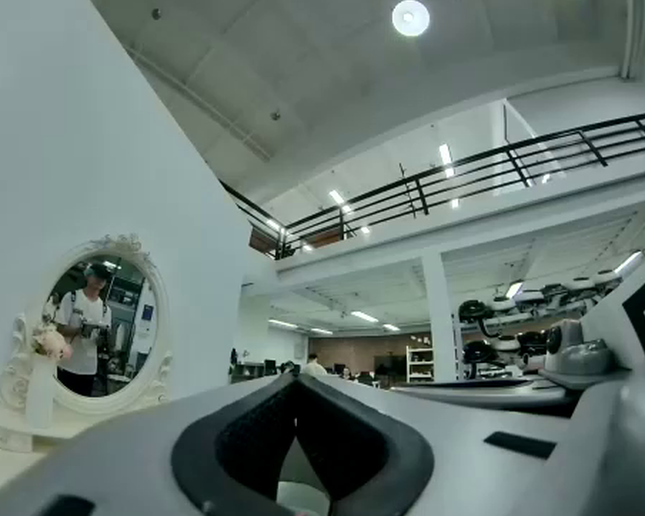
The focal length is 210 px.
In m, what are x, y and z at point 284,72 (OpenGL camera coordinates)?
(-0.585, 3.400, -3.229)

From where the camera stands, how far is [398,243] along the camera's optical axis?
274.1 centimetres

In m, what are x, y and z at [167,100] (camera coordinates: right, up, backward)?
(-3.044, 3.306, -3.206)

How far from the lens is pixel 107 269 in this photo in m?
0.61

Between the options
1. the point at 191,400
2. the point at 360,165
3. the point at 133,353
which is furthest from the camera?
the point at 360,165

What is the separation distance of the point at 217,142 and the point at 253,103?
1.24 m

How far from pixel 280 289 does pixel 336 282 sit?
38.06 inches

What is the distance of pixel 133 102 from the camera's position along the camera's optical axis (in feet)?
2.44

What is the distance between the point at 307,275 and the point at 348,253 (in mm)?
744

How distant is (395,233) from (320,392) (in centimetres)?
285.5

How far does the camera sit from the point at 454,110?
307.9 centimetres

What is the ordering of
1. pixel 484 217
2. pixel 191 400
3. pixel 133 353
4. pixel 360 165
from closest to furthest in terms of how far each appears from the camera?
pixel 191 400, pixel 133 353, pixel 484 217, pixel 360 165

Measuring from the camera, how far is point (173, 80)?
2921mm

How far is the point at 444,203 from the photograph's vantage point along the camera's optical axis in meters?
3.03

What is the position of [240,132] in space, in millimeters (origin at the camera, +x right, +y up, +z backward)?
(-1720, 2781, -4148)

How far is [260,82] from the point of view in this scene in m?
3.33

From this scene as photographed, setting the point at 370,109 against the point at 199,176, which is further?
the point at 370,109

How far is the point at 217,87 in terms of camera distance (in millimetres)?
3294

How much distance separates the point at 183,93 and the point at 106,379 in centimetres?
502.1

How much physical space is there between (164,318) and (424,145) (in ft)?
18.22

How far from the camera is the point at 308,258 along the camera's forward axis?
130.85 inches

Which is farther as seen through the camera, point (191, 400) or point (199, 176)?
point (199, 176)

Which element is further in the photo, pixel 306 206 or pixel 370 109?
pixel 306 206
